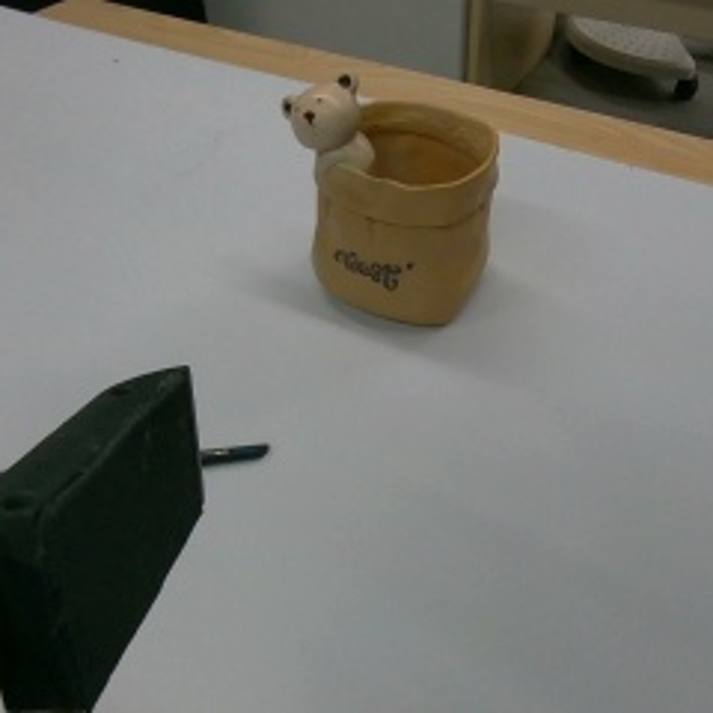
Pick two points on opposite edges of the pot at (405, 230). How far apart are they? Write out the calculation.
True span ~ 9.6 cm
Edges: (341, 299), (413, 101)
Span in the image = sqrt((413 - 341)**2 + (299 - 101)**2) = 211 px
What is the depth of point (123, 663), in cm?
20.0
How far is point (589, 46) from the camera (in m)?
1.786
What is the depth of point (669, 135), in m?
0.466
